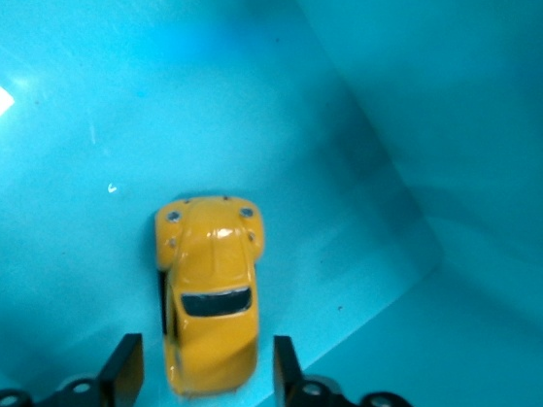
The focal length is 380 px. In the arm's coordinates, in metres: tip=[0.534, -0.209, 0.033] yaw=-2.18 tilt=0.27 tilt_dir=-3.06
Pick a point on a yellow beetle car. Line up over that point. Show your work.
Yellow beetle car: at (210, 299)
Spot straight below the gripper: (209, 354)
Offset right in the image ~ 0.001 m
Offset up in the image ~ 0.028 m
Image right, in the arm's axes = (cos(yaw), sin(yaw)) = (cos(-2.18), sin(-2.18)) = (-0.572, -0.820)
Image up, in the arm's axes = (-sin(yaw), cos(yaw)) = (0.820, -0.572)
Move = offset right * image right + offset up * image up = 0.001 * (-0.572, -0.820) + 0.028 * (0.820, -0.572) = (0.022, -0.017) m
Target = tip + move = (0.534, -0.209) + (0.022, -0.017) = (0.556, -0.226) m
Length of the move = sqrt(0.022**2 + (-0.017)**2) = 0.028 m
Lined up before the move (within 0.02 m)? 0.028 >= 0.02, so no
